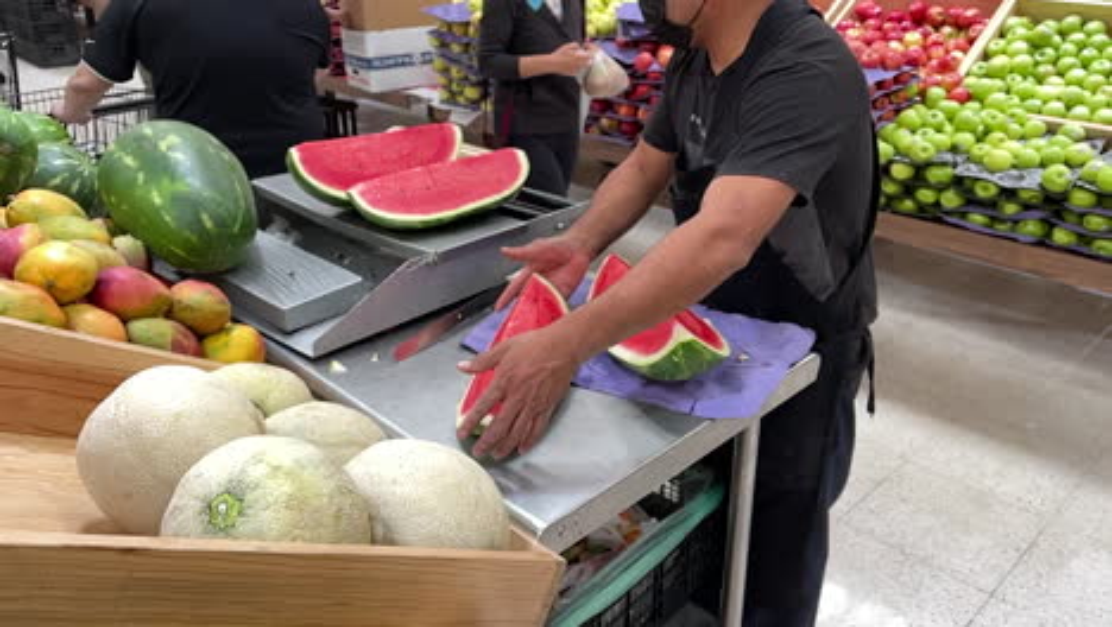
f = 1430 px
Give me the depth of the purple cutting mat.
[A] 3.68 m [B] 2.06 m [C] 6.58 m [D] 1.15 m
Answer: [B] 2.06 m
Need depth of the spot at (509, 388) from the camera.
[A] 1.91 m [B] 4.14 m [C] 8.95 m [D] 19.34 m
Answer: [A] 1.91 m
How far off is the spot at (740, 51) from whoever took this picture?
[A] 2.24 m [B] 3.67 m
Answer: [A] 2.24 m
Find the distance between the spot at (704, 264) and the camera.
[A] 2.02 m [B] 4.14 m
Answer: [A] 2.02 m
